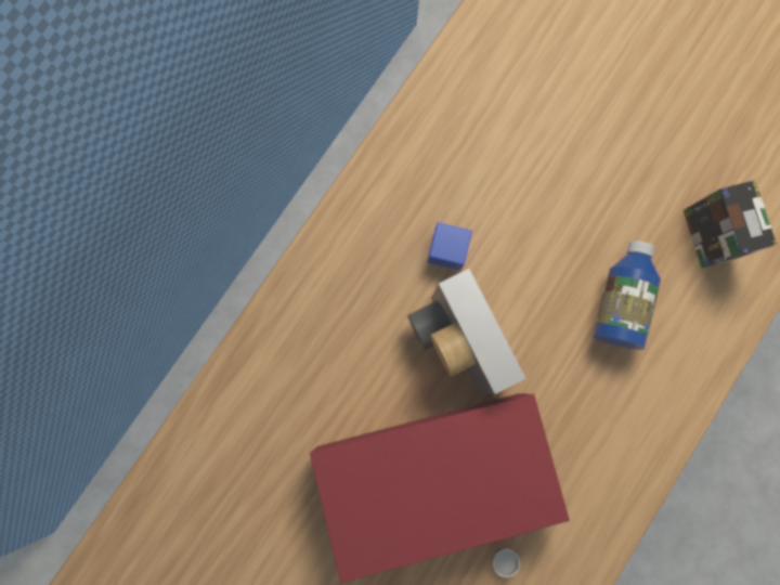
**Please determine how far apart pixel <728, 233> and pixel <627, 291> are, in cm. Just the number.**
12.8

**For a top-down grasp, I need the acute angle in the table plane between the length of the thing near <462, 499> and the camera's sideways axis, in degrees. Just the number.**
14

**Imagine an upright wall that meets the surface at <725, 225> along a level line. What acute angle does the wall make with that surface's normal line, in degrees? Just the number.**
90

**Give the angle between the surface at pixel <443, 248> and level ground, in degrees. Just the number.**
0

